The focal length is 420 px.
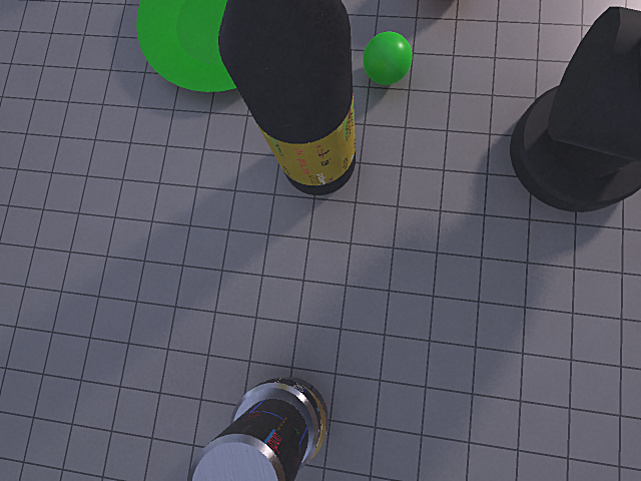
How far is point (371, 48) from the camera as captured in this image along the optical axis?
46.5 centimetres

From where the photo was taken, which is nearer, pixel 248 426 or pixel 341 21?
pixel 341 21

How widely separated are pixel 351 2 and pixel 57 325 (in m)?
0.54

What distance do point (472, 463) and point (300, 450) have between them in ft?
0.68

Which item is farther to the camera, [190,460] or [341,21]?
[190,460]

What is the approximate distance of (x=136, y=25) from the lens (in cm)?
53.5

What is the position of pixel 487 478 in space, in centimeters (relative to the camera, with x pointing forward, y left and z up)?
(42.6, -17.1, -24.4)

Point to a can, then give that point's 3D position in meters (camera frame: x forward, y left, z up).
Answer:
[255, 446], at (0.271, 0.042, -0.134)

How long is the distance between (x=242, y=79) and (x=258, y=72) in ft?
0.05

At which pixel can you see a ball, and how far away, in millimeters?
(387, 58), 458 millimeters

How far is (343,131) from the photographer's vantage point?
1.174ft

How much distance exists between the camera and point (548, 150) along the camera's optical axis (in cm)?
44.1

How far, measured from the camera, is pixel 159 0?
545 mm

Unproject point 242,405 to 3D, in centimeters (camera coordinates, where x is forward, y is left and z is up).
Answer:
(39.4, 7.4, -15.6)

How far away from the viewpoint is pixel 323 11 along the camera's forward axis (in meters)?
0.24

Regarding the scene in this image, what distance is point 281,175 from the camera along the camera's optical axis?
0.50m

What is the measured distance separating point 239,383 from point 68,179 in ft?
1.10

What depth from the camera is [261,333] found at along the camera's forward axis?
47.3cm
